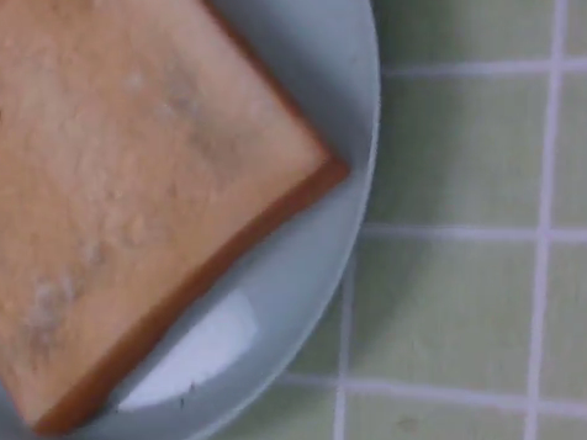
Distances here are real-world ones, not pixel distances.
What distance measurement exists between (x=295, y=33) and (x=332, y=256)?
6.3cm

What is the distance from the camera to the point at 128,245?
30.5cm

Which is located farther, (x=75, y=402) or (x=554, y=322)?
(x=75, y=402)

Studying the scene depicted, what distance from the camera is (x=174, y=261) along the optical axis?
11.77 inches

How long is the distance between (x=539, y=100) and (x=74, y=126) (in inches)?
4.91

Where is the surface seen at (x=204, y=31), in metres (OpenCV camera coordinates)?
(-0.024, -0.050, 0.303)

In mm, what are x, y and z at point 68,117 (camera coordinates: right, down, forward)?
(-64, -30, 318)

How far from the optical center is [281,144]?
29.0 cm

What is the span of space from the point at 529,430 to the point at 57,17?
0.172m

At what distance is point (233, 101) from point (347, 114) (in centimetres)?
3.0

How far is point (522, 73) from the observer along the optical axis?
290 millimetres

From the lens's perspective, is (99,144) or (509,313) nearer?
(509,313)

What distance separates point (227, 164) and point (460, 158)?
0.193 feet

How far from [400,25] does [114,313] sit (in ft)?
0.353

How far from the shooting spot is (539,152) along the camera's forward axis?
0.939ft

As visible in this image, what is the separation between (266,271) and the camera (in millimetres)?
307

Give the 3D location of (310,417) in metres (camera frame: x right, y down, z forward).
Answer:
(0.005, 0.053, 0.302)

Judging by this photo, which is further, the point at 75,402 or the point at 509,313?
the point at 75,402

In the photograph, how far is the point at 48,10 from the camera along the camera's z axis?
1.065 ft

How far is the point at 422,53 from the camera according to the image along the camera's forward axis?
300mm

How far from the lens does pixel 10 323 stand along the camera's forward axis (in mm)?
319
